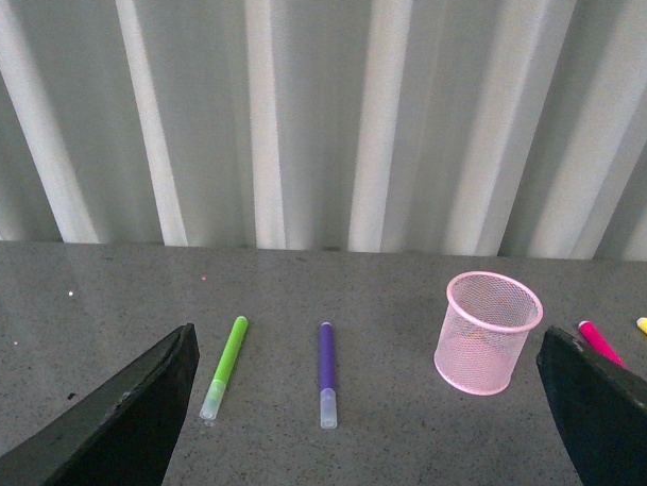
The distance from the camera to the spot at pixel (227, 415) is 15.6 inches.
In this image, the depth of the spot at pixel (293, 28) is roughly 19.7 inches.
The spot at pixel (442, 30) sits 20.7 inches from the camera.
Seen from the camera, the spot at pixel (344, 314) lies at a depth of 21.0 inches.
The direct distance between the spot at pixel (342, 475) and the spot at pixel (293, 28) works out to 18.6 inches.
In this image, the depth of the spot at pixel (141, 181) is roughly 25.6 inches.
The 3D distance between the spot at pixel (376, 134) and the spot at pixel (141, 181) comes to 14.3 inches.
